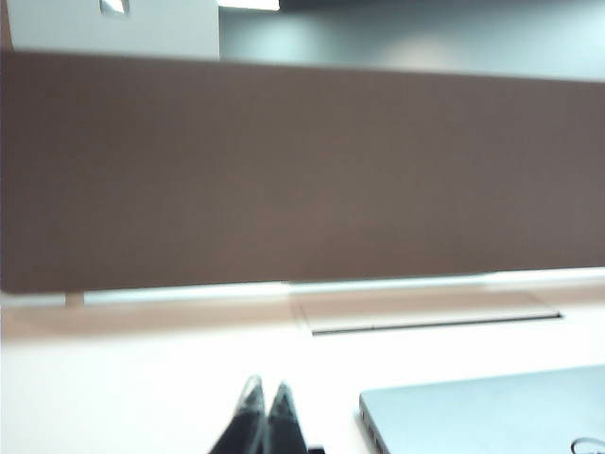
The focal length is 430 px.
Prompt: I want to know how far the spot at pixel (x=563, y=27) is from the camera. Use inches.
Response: Roughly 135.4 inches

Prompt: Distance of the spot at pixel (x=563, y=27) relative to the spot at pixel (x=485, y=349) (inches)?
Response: Roughly 151.5 inches

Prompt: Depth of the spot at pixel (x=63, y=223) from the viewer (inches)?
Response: Roughly 22.8 inches

